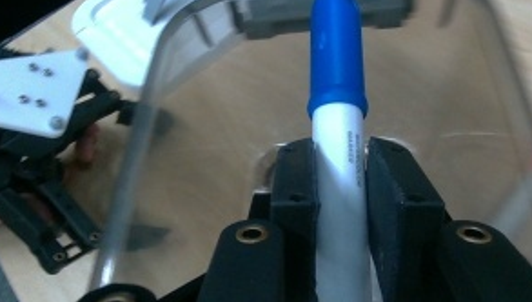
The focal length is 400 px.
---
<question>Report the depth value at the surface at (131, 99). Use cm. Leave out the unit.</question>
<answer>36.9</answer>
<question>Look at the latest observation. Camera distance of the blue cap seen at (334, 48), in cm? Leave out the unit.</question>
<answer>12.1</answer>
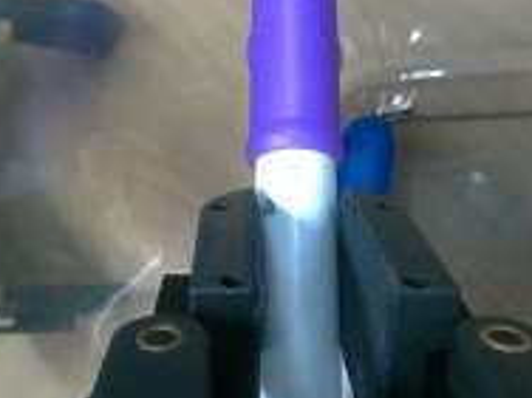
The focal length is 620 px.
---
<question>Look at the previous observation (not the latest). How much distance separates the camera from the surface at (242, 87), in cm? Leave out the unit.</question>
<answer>27.0</answer>
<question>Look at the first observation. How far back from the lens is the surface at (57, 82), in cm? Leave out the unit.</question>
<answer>22.2</answer>
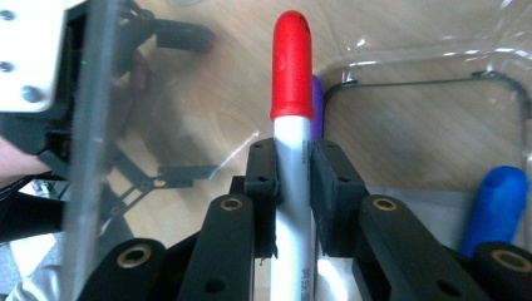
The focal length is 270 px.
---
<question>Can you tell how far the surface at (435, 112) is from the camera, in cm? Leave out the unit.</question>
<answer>14.8</answer>
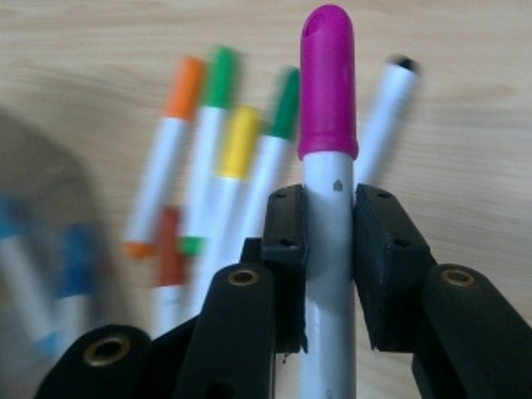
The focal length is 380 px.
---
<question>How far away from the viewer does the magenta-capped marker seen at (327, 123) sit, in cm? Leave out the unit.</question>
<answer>10.3</answer>
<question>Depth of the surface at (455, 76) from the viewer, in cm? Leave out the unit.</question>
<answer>19.9</answer>
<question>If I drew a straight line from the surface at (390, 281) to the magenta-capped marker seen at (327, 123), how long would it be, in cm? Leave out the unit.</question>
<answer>4.7</answer>
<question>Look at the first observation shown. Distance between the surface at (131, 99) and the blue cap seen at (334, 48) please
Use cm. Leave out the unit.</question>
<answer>28.6</answer>
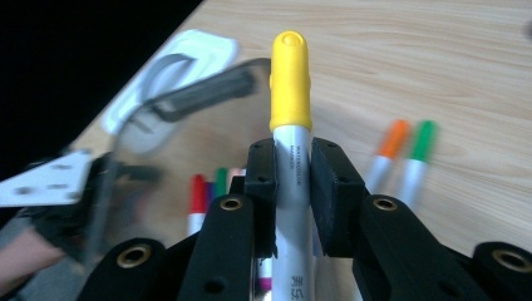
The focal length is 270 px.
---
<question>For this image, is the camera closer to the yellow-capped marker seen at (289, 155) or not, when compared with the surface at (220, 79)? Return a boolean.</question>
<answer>True</answer>
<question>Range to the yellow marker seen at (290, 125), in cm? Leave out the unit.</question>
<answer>11.4</answer>
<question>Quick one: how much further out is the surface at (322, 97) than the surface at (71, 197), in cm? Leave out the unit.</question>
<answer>9.7</answer>
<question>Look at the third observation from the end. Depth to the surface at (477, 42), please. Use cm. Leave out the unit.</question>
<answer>14.3</answer>
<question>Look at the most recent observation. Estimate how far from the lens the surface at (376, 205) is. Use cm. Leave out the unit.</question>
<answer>7.2</answer>
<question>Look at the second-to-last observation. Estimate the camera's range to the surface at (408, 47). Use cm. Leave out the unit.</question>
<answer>21.4</answer>
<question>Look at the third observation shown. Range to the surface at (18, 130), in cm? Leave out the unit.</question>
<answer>14.2</answer>
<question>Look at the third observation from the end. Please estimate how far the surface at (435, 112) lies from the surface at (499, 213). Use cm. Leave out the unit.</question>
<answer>5.7</answer>
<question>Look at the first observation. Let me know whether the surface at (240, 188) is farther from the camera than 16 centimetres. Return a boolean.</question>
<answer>True</answer>
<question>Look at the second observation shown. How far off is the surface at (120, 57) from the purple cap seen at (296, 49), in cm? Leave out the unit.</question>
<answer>13.9</answer>
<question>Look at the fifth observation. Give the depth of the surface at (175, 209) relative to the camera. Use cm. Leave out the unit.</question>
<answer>33.8</answer>
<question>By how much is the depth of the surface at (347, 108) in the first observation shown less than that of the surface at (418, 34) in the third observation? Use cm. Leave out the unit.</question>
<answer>4.7</answer>
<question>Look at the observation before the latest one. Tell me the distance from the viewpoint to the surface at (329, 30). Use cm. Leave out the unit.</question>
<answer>10.9</answer>
